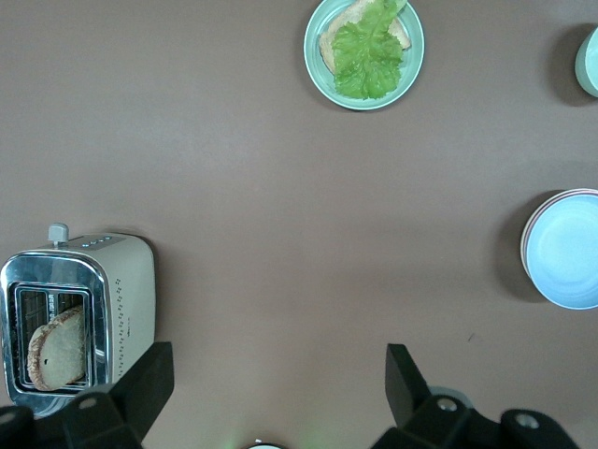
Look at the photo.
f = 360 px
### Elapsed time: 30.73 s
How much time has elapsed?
The elapsed time is 30.73 s.

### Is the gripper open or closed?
It is open

### Tell me the distance from the viewpoint to the spot at pixel <579, 357>. I need it in cm.
69 centimeters

### how about the blue plate at <565, 251>, is it farther than 30 centimeters from the camera
yes

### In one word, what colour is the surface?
Grey

### Please report the distance between the lens and the spot at pixel <87, 213>. I need it in cm.
65 centimeters

### What depth would a depth sensor at the camera report for the spot at pixel <347, 224>? I need it in cm.
66 centimeters

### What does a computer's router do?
Forwards data between networks

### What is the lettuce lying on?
The lettuce is on a slice of bread on a plate.

